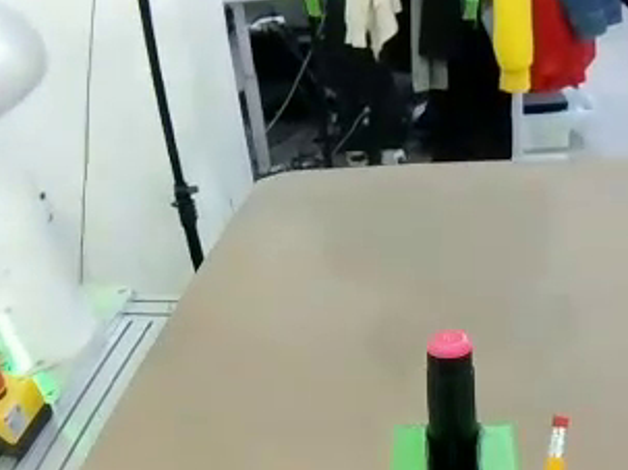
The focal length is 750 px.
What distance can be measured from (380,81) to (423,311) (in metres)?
2.462

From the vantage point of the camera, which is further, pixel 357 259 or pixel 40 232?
pixel 40 232

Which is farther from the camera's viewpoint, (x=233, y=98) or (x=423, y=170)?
(x=233, y=98)

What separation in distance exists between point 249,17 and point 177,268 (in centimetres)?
180.1

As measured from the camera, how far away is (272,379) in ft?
1.926

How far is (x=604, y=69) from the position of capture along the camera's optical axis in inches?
151.00

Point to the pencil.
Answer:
(554, 462)

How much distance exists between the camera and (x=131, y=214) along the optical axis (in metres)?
1.982

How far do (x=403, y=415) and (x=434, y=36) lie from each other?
140.8 cm

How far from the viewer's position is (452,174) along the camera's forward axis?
2.806 feet

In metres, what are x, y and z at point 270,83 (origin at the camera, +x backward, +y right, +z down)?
(-3.542, -0.218, -0.715)

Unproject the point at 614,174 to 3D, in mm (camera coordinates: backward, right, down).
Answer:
(-803, 337, -70)

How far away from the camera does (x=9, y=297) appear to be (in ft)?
2.711

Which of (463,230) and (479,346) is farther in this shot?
(463,230)

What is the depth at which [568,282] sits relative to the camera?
2.087 feet

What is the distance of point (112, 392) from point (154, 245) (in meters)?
1.249

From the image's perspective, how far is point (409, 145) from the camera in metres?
3.206

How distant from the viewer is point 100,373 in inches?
33.96
